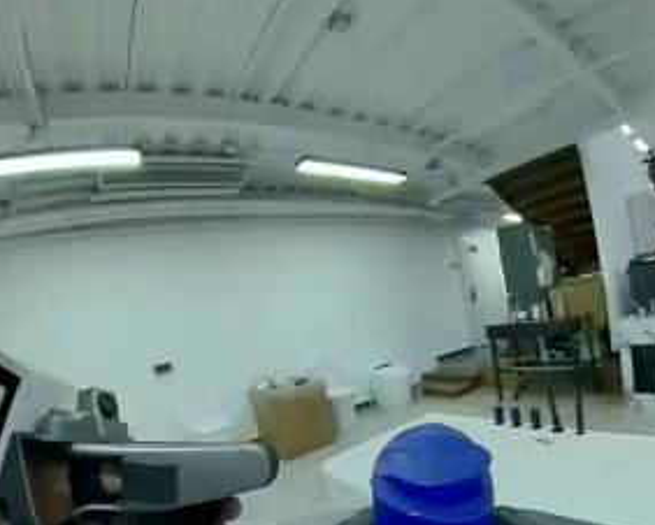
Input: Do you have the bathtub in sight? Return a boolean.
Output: false
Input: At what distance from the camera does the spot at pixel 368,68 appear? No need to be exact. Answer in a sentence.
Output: The estimated depth of the spot at pixel 368,68 from the camera is 2.5 meters.
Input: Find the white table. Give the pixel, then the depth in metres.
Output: 618,470, 0.7 meters
